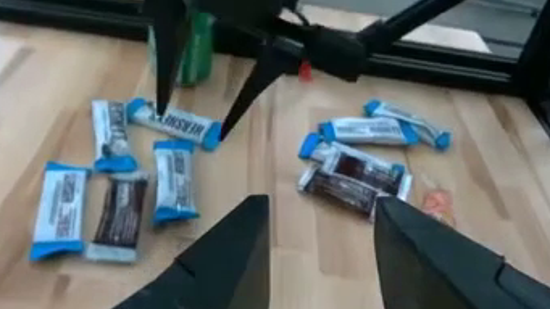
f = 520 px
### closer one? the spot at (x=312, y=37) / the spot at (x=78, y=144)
The spot at (x=312, y=37).

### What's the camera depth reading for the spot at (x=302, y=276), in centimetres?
37.3 centimetres.

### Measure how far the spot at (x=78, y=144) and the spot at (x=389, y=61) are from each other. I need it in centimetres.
36.4 centimetres.

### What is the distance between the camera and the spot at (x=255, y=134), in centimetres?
49.1 centimetres.

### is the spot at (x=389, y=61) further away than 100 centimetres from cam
No.

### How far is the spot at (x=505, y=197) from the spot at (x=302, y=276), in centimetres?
22.5 centimetres.

